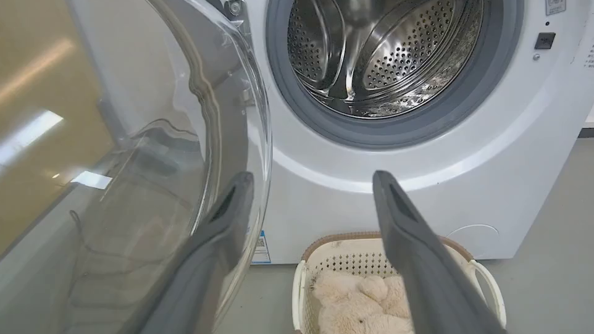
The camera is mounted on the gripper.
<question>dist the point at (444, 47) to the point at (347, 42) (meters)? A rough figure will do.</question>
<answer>0.24 m</answer>
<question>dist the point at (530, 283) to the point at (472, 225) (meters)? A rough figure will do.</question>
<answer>0.21 m</answer>
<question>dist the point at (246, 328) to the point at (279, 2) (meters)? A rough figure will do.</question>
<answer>0.57 m</answer>
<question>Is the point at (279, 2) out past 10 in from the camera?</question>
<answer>Yes</answer>
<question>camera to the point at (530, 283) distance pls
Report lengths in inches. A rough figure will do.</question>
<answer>23 in</answer>
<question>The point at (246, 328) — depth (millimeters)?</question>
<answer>602 mm</answer>
